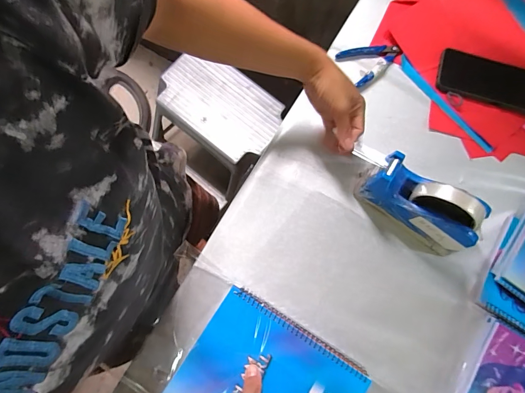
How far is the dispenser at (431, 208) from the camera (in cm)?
44.5
